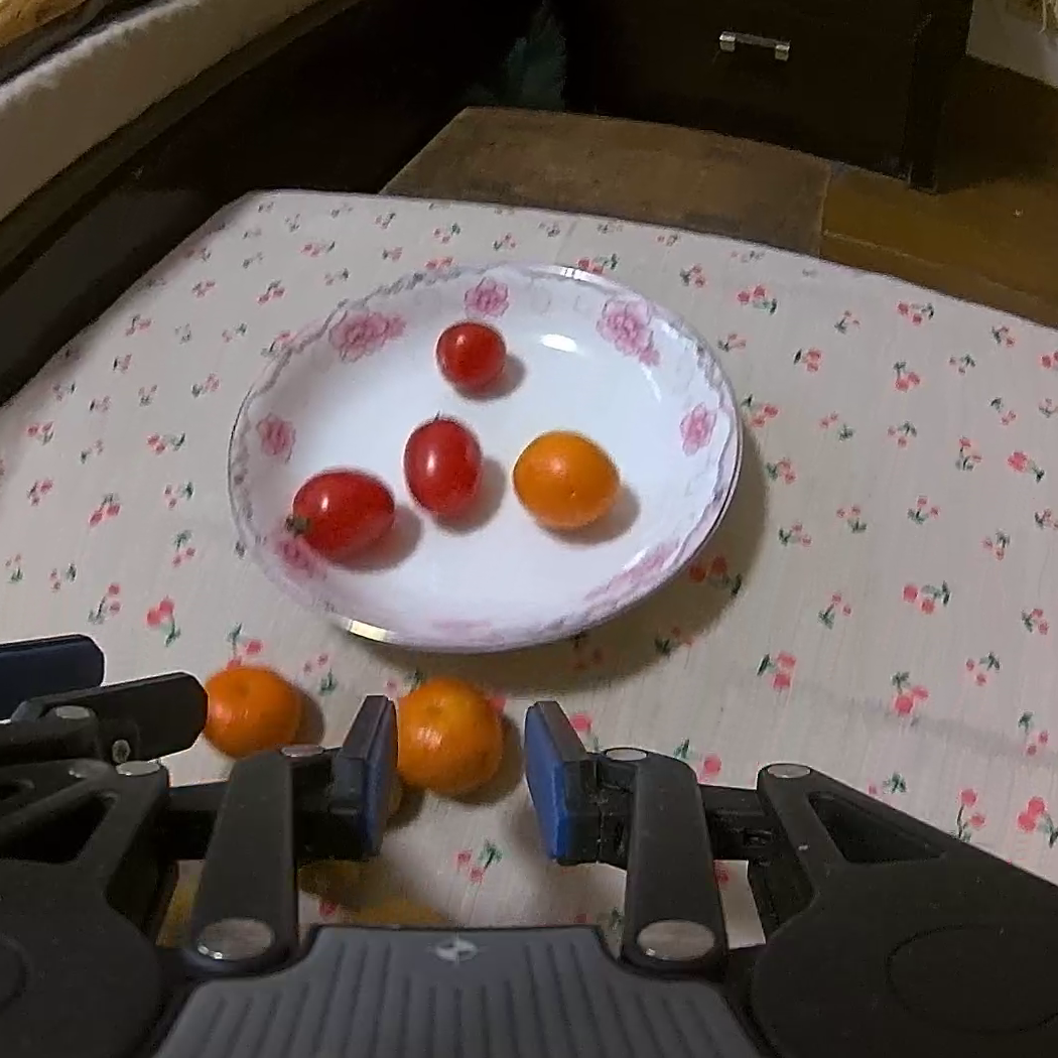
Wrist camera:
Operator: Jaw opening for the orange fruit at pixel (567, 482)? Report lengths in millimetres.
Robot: 32
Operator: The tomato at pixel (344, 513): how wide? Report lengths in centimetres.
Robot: 3.1
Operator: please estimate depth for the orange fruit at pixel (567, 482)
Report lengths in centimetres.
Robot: 24.3
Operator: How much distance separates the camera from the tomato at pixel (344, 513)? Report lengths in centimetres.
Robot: 24.7
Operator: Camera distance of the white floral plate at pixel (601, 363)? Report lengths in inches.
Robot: 11.8
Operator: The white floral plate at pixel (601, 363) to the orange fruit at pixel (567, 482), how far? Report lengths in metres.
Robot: 0.083
